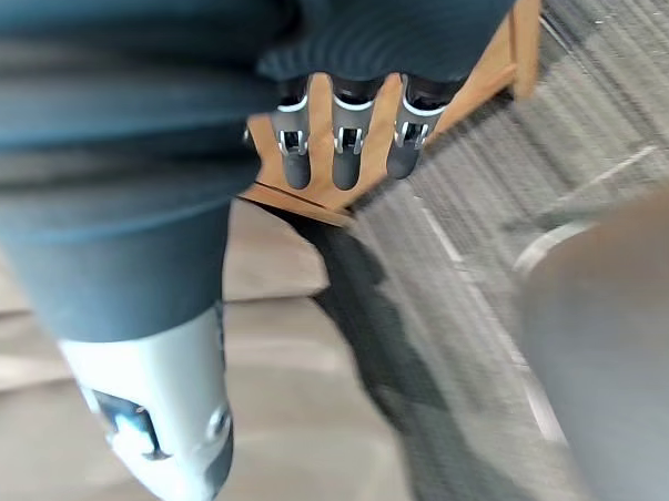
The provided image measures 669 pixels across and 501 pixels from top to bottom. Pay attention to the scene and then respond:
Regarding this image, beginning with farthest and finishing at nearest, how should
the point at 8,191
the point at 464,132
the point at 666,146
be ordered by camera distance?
the point at 464,132
the point at 666,146
the point at 8,191

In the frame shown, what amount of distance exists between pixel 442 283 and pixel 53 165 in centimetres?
64.4

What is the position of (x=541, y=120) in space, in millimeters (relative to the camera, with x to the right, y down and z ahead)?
(345, -217, 579)

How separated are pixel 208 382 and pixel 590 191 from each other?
2.110 feet

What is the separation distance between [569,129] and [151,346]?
0.680 metres

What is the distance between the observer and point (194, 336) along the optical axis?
0.068 m

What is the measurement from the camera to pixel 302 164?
0.179 m

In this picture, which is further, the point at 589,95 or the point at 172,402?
the point at 589,95

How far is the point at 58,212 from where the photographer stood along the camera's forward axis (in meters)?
0.045

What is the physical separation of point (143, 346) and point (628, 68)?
742 mm

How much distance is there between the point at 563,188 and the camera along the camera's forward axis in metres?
0.555

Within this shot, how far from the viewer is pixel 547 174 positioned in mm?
568

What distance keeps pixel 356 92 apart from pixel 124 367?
116 mm

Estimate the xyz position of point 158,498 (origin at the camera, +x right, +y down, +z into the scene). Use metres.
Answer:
(-0.123, 0.173, 0.221)

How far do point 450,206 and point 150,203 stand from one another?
2.116 ft

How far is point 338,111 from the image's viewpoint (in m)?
0.145

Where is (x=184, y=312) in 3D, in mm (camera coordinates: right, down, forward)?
(-29, 12, 64)

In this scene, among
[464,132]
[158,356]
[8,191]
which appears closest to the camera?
[8,191]

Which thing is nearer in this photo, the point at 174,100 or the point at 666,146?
the point at 174,100

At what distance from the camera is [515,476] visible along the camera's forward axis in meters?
0.538

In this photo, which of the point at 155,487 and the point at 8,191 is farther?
the point at 155,487

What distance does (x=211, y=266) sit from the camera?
0.066 meters

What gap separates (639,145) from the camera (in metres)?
0.516
